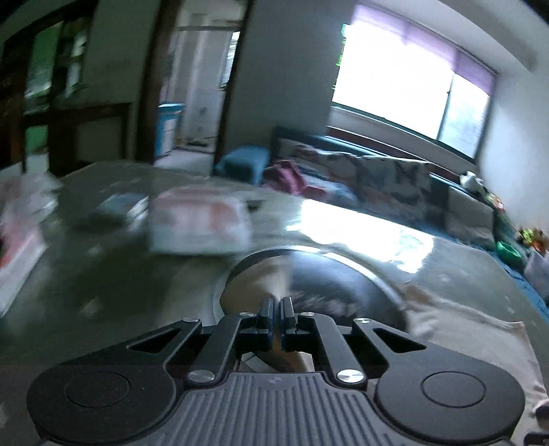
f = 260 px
> Q: distance between the spot at pixel column 112, row 84 and the spot at pixel column 164, row 145? Report lengths in meters.
roughly 1.30 m
> Q: distance between the spot at pixel column 451, row 288 and the spot at pixel column 301, row 140? Report lengths in meters.
roughly 1.69 m
> Q: distance between the spot at pixel column 489, row 189 and the spot at pixel column 296, row 259? Report lengths in meters.
roughly 3.12 m
> Which of these is closer to the viewer: the spot at pixel column 301, row 140 or the spot at pixel column 489, row 189?
That's the spot at pixel column 301, row 140.
> quick q: the spot at pixel column 487, row 229 under 0.84 m from the cam? (Y/N)
N
> camera-to-spot at pixel column 112, row 84 minus camera-to-spot at pixel column 296, row 259? Report lengths in meters.
by 1.31 m
> Can you tell me whether the spot at pixel column 164, row 145 or the spot at pixel column 451, row 288 is closer to the camera?
The spot at pixel column 451, row 288 is closest.
